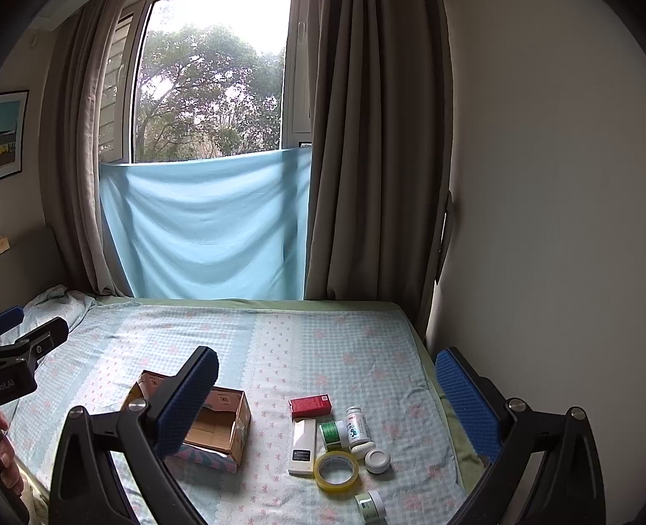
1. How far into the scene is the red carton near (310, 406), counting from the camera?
536 millimetres
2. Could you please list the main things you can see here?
I can see a bed with a patterned sheet, an open cardboard box, a red carton, a white box, small white containers, a yellow roll of tape, dark curtains, a light blue cloth, a window with trees outside, part of a framed picture, and black gripper parts with blue pads.
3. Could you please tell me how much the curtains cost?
I can't tell what the curtains cost from a photo.
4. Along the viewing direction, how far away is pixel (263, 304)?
958 millimetres
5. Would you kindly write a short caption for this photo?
A gripper reaches toward a bed by a curtained window, where small items have been laid out.
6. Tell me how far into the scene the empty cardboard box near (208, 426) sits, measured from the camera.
478 millimetres
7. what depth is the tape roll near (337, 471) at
400 millimetres
